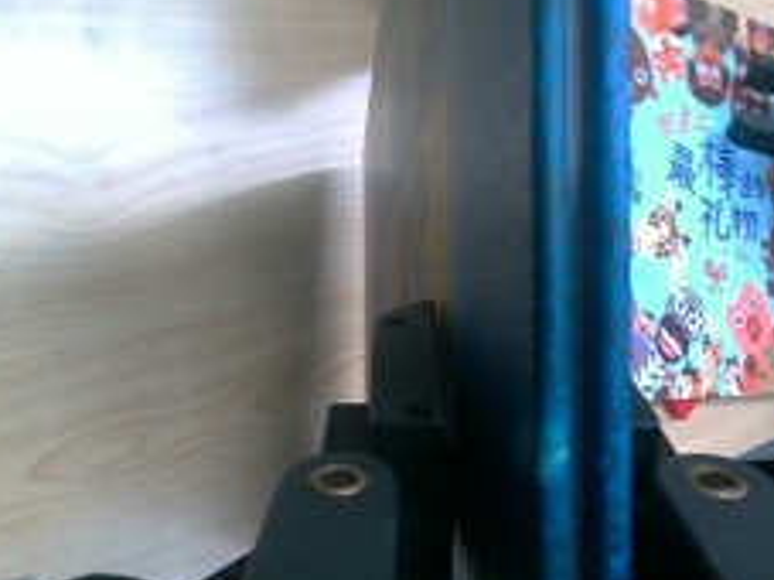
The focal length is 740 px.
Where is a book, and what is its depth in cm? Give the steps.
Position in the image: (727, 237)
Edge pixels: (729, 11), (729, 394)
Size in pixels = 394 - 11 = 383 px
Actual size ≈ 25.3 cm
Distance = focal length * actual size / size in pixels = 740 * 25.3 / 383 = 48.9 cm
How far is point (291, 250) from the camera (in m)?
0.35
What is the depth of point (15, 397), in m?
0.29
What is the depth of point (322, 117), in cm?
35.7
